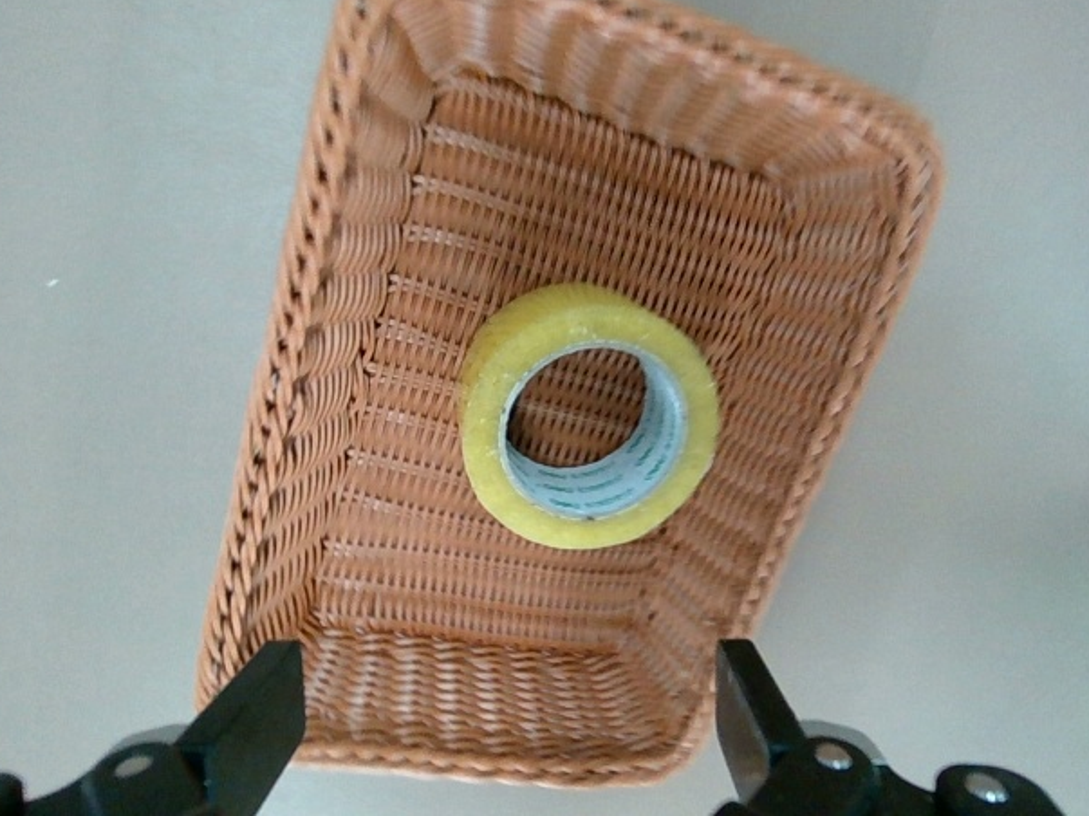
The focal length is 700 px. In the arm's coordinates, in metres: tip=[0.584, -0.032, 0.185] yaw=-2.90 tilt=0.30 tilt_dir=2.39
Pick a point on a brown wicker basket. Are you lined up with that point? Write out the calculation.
Brown wicker basket: at (528, 125)
Where the gripper would land: (476, 438)
Error right in the image ≈ 0.033 m
Error up in the image ≈ 0.121 m
Image right, in the arm's axes = (cos(yaw), sin(yaw)) = (cos(-2.90), sin(-2.90)) = (-0.971, -0.239)
Image up, in the arm's axes = (-sin(yaw), cos(yaw)) = (0.239, -0.971)
Move = error right * image right + error up * image up = 0.033 * (-0.971, -0.239) + 0.121 * (0.239, -0.971) = (-0.003, -0.125) m
Target = tip + move = (0.584, -0.032) + (-0.003, -0.125) = (0.581, -0.157) m
Distance to move = sqrt((-0.003)^2 + (-0.125)^2) = 0.125 m
Lined up (within 0.02 m)? 0.125 >= 0.02, so no
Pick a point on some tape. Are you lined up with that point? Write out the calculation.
Tape: at (600, 504)
Where the gripper would land: (476, 438)
Error right in the image ≈ 0.054 m
Error up in the image ≈ -0.042 m
Image right, in the arm's axes = (cos(yaw), sin(yaw)) = (cos(-2.90), sin(-2.90)) = (-0.971, -0.239)
Image up, in the arm's axes = (-sin(yaw), cos(yaw)) = (0.239, -0.971)
Move = error right * image right + error up * image up = 0.054 * (-0.971, -0.239) + (-0.042) * (0.239, -0.971) = (-0.062, 0.028) m
Target = tip + move = (0.584, -0.032) + (-0.062, 0.028) = (0.522, -0.004) m
Distance to move = sqrt((-0.062)^2 + 0.028^2) = 0.068 m
Lined up (within 0.02 m)? 0.068 >= 0.02, so no
